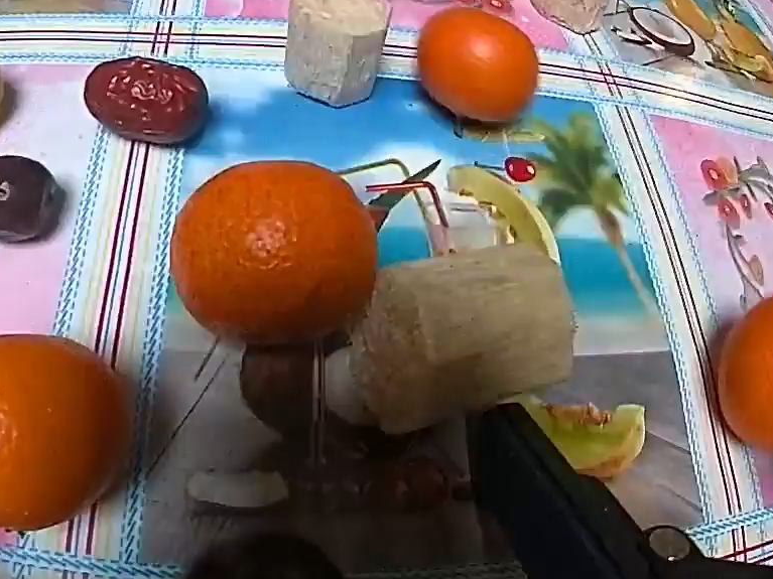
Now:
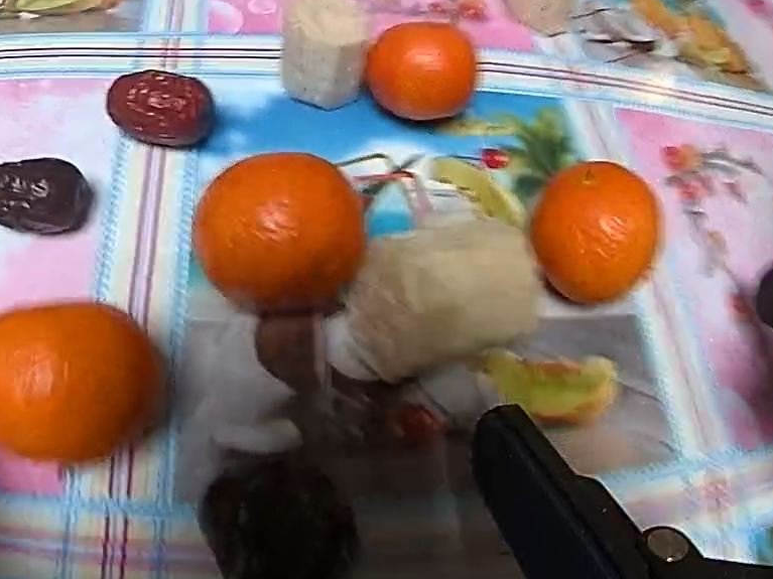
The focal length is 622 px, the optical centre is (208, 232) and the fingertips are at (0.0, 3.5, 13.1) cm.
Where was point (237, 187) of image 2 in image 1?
[222, 203]
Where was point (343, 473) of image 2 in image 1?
[335, 535]
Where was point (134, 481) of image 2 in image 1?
[95, 536]
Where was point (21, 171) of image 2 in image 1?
out of view
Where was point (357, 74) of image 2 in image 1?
[371, 67]
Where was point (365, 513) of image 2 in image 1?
out of view
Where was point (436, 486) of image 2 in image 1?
[441, 554]
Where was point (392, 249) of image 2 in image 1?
[406, 279]
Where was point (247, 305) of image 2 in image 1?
[231, 337]
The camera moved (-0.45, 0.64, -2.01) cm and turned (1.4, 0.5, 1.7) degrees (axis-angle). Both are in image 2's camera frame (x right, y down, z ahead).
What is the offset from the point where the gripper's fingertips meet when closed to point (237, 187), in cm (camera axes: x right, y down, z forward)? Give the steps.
In image 1: (222, 203)
Lens distortion: small
Without the rotation = (222, 203) rotated by (-1.4, -0.5, -1.7) degrees = (216, 218)
Shift in y = 218 - 187 = 31 px
Pixels from centre = 218 - 232 = -14 px
Depth = (focal length · move down - pixels from centre · move ahead) / shift = (622 · 0.64 - (-14) · (-2.01)) / 31 = (398.08 - 28.14) / 31 = 369.94 / 31 = 11.9 cm
Right of the camera = (x - centre x) · depth / focal length = (237 - 208) · 11.9 / 622 = 0.6 cm
Down from the camera = (y - centre y) · depth / focal length = (187 - 232) · 11.9 / 622 = -0.9 cm
Offset = (right, down, depth) - fingertips = (0.6, -0.9, 11.9) - (0.0, 3.5, 13.1) = (0.6, -4.4, -1.2) cm
Is that point where the fingertips would close? no
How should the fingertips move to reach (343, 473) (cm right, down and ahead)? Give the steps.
In image 1: (335, 535)
Lens distortion: too large to triangulate
Depth by eye ≈ 12.1 cm
Right of the camera ≈ 2.8 cm
Down from the camera ≈ 5.0 cm
Offset = (right, down, depth) - fingertips = (2.8, 5.0, 12.1) - (0.0, 3.5, 13.1) = (2.8, 1.5, -1.0) cm
Is that point where the fingertips would close? maybe
